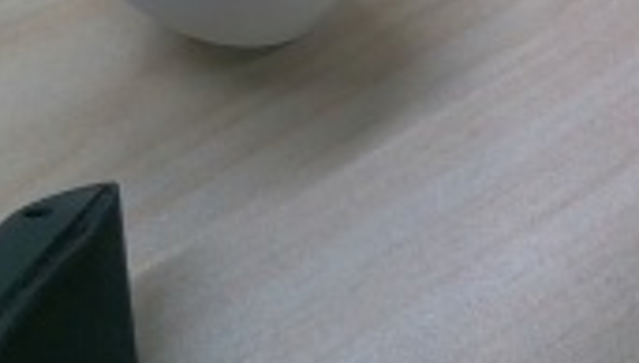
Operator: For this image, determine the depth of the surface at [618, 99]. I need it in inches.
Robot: 4.8
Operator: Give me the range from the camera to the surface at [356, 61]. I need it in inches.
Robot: 5.0
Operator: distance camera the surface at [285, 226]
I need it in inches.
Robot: 4.5
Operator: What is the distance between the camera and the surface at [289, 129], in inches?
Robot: 4.8
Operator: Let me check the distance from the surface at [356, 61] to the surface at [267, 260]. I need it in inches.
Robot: 1.4
